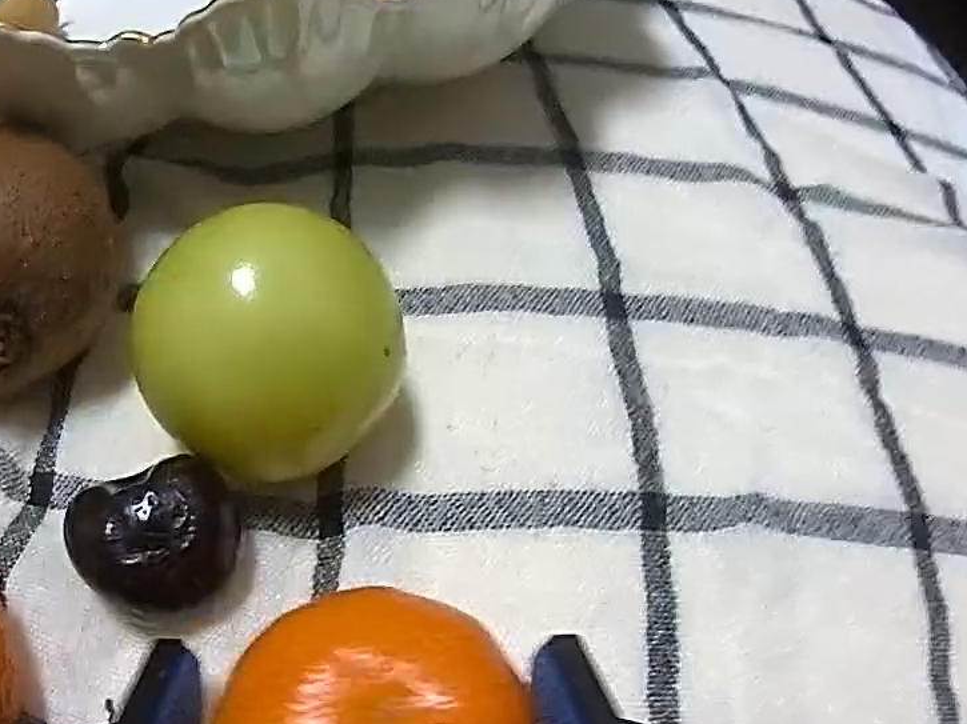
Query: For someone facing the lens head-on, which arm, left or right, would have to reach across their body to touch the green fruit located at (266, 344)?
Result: left
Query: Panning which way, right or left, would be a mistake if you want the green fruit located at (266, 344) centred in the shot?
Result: right
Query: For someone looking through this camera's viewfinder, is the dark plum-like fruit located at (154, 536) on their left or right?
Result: left
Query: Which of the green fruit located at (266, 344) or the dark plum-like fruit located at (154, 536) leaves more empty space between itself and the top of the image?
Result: the dark plum-like fruit
